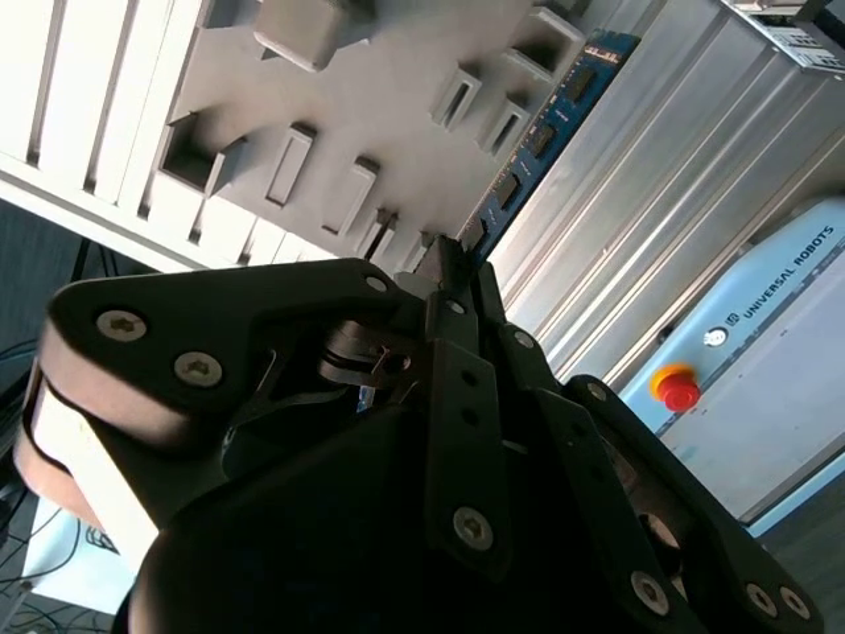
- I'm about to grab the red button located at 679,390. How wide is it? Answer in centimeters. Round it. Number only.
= 3
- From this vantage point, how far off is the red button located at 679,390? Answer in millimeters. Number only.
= 396
